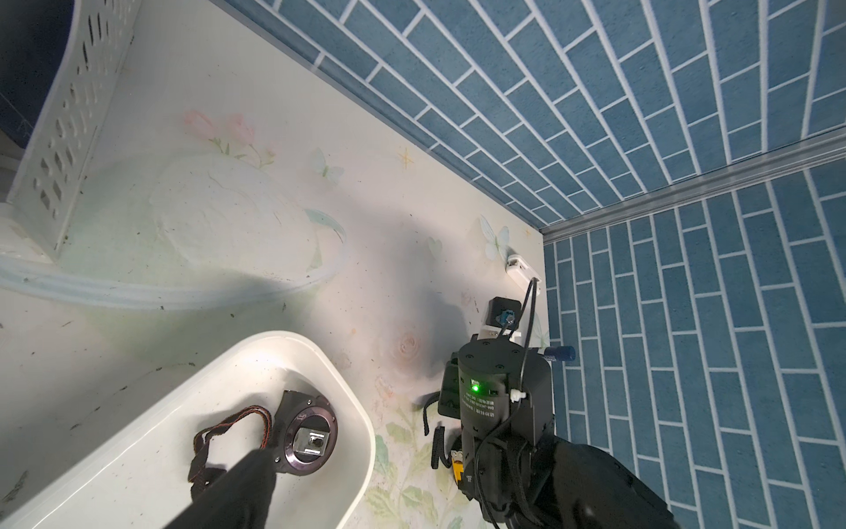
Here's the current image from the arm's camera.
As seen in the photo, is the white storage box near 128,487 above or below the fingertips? Below.
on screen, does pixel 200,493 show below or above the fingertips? Below.
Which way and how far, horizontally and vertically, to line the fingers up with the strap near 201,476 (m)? Left 0.166 m and down 0.143 m.
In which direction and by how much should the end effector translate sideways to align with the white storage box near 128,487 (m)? Left 0.207 m.
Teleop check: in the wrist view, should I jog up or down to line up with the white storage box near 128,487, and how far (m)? Down 0.131 m.
